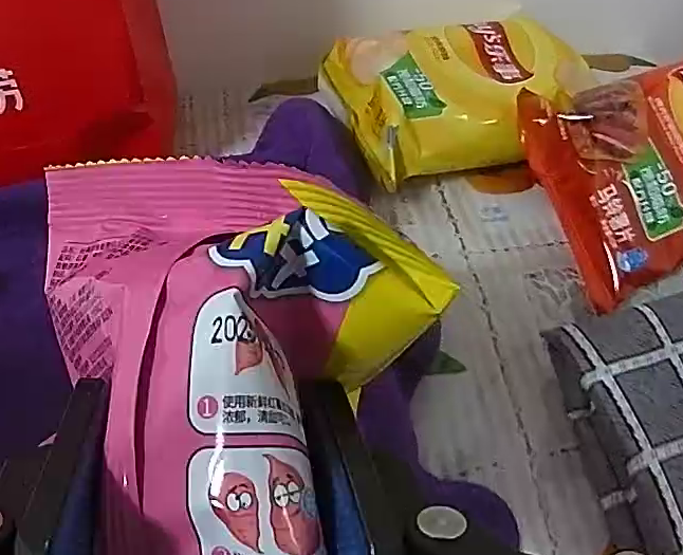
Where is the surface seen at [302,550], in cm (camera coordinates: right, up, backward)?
(-0.4, -3.8, -8.5)

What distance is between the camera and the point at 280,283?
10.4cm

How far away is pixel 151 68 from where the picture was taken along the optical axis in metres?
0.35

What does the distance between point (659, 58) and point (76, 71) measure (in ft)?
1.56

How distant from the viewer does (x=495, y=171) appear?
383 mm

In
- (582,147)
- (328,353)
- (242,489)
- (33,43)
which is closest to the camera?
(242,489)

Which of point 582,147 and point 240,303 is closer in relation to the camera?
point 240,303

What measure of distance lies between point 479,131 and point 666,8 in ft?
0.89

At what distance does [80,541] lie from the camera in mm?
79

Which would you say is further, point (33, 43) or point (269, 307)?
point (33, 43)

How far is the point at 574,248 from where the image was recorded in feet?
1.04

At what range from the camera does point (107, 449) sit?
0.299ft

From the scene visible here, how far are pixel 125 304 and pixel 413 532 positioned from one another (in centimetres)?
5.7

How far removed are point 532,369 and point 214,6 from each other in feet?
1.00

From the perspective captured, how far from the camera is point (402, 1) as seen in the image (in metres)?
0.43

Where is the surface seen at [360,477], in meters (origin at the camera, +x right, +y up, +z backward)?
(0.003, -0.027, -0.087)

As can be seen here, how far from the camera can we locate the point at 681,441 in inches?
9.08

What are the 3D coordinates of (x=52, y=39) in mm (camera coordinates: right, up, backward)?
(-139, 117, -282)

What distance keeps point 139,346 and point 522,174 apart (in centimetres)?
32.7

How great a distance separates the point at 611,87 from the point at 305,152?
6.91 inches

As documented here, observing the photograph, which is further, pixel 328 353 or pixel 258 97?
pixel 258 97

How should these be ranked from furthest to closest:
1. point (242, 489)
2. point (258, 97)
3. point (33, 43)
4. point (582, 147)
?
point (258, 97)
point (582, 147)
point (33, 43)
point (242, 489)

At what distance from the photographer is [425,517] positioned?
0.268 feet
